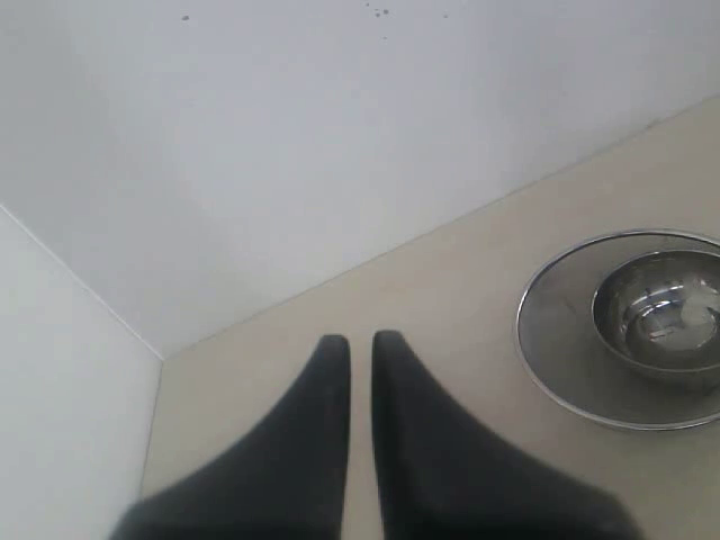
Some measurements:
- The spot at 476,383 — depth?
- about 56.3 cm
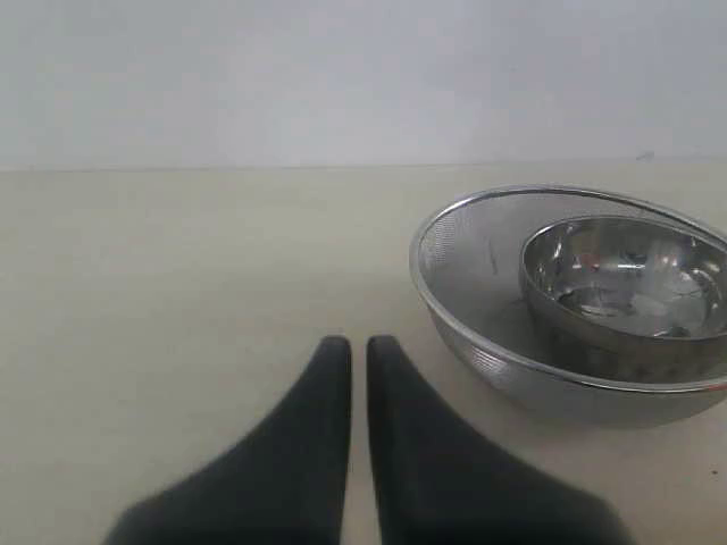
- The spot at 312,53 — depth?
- about 54.9 cm
